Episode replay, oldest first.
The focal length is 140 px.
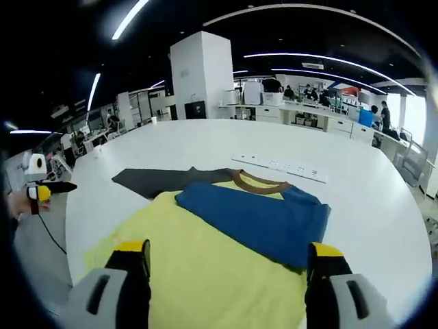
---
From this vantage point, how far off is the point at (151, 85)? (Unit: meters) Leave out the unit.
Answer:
4.75
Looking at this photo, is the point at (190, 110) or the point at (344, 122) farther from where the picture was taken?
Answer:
point at (190, 110)
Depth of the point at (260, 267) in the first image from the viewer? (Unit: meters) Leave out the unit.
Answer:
0.17
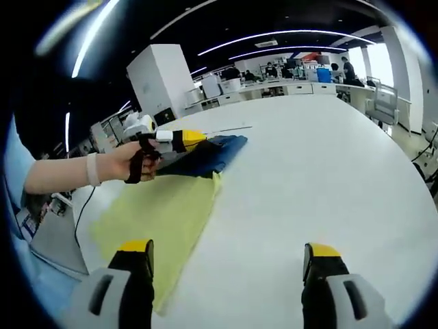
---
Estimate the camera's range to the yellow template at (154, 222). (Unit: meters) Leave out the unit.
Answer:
0.21
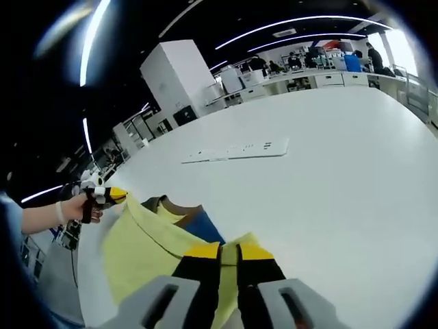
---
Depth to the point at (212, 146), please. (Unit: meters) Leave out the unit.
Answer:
0.41
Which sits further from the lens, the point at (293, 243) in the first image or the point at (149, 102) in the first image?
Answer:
point at (149, 102) in the first image
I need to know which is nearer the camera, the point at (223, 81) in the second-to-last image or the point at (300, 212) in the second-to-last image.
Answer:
point at (300, 212) in the second-to-last image
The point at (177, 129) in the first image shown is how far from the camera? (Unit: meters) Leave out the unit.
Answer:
0.98
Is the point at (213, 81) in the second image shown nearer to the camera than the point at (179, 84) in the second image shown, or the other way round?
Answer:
point at (213, 81) in the second image shown
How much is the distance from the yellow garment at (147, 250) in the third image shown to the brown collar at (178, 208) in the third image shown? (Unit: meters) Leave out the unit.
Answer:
0.09
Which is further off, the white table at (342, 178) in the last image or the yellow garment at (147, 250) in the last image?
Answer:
yellow garment
